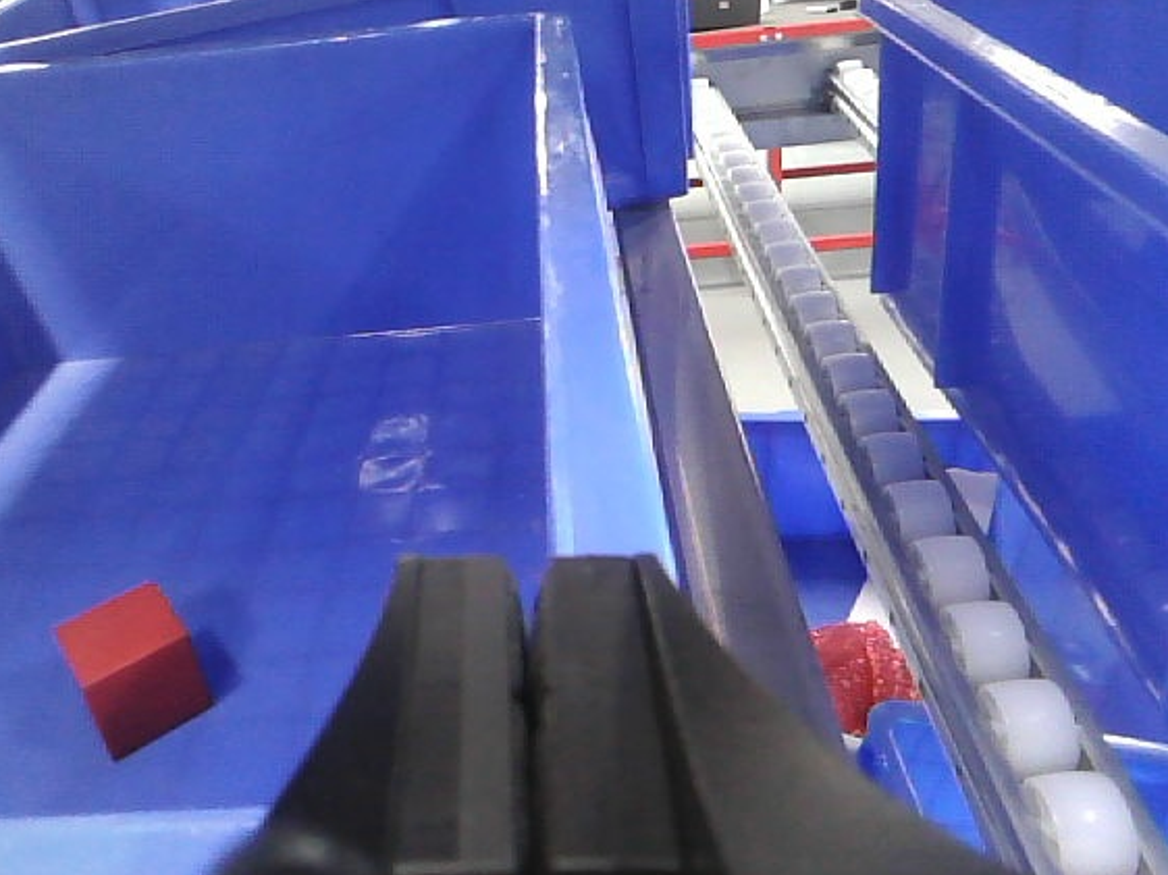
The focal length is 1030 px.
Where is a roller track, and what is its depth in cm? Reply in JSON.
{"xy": [896, 485], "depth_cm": 43.0}
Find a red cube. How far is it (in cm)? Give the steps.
Pixel: (134, 664)
Edges: (107, 600), (166, 731)
Size in the image = sqrt((166 - 107)**2 + (731 - 600)**2) = 144 px
Real size ~ 4.8 cm
Depth = focal length * real size / size in the image = 1030 * 4.8 / 144 = 34.3 cm
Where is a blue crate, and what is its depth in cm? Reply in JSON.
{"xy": [576, 298], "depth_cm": 23.6}
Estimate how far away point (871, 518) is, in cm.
43.3
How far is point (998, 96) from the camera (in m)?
0.356
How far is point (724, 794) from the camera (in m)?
0.074
